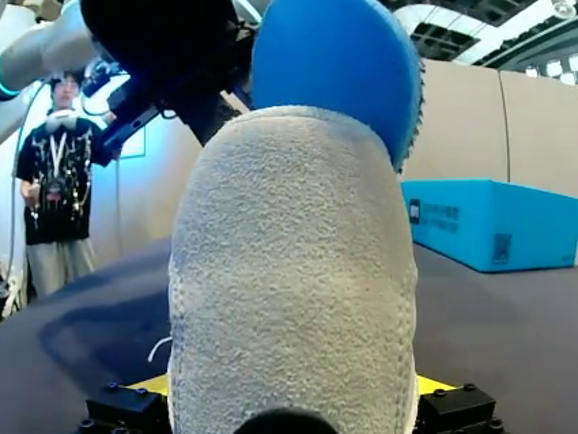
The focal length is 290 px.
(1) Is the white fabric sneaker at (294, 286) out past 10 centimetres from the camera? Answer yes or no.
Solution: No.
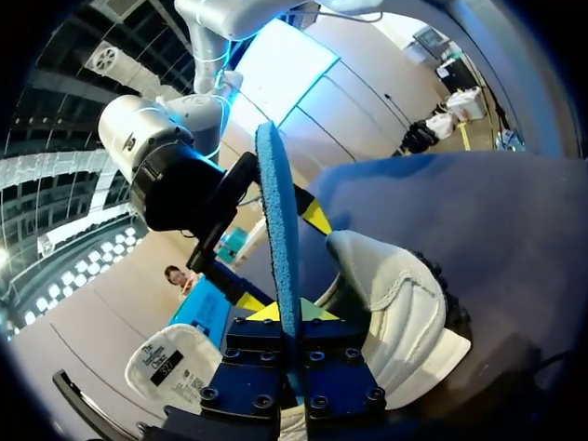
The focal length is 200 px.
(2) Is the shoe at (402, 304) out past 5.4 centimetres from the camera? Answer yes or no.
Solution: Yes.
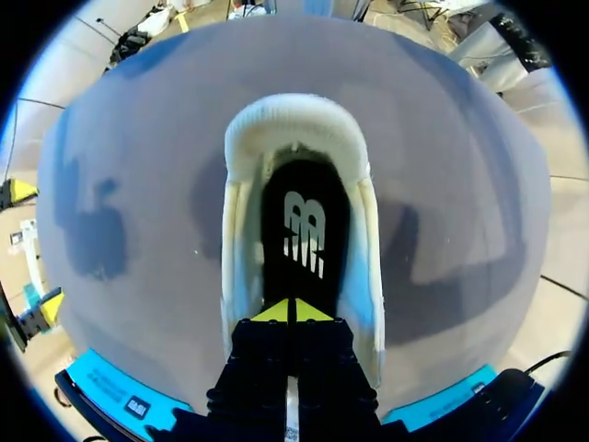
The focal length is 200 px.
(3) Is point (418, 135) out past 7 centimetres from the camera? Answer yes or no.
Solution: Yes.
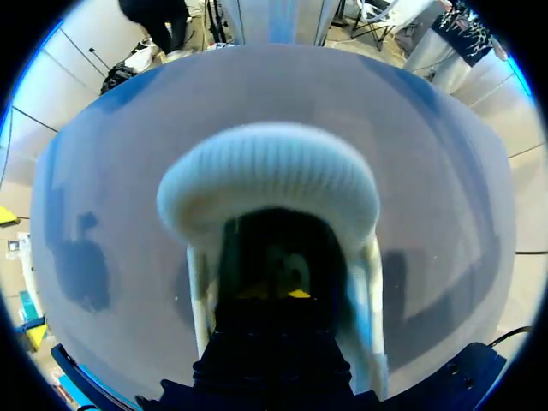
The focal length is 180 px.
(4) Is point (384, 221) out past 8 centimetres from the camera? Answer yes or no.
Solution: Yes.
